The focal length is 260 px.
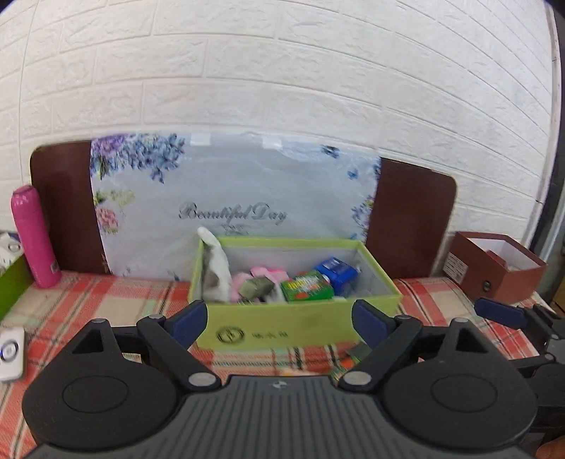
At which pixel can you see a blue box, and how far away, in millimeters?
(337, 270), 426 millimeters

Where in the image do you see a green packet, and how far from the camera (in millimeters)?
(307, 288), 365 millimeters

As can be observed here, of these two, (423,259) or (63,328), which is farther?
(423,259)

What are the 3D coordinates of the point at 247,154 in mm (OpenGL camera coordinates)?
(-47, 126, -377)

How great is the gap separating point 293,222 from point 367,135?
0.658 feet

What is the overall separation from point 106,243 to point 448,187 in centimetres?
67.3

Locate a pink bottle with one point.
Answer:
(32, 236)

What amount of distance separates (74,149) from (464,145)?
0.758m

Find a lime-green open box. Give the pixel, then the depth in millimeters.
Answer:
[283, 320], 309 millimeters

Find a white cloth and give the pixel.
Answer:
(216, 267)

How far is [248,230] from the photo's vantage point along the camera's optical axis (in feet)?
1.418

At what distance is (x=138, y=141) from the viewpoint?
34.1 centimetres

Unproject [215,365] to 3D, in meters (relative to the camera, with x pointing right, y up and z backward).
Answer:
(-0.080, -0.162, -0.303)

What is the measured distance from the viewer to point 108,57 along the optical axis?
11.04 inches

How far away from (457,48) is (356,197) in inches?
16.10

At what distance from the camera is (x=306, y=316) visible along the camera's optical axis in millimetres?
312

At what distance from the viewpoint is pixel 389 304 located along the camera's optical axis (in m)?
0.327

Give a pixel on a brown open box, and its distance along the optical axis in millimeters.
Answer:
[497,266], 391 millimeters

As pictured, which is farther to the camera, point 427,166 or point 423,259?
point 423,259

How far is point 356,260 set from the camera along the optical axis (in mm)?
461

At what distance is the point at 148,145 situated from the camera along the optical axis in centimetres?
34.5

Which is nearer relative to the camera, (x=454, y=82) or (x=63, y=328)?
(x=63, y=328)

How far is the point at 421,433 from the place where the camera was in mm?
37
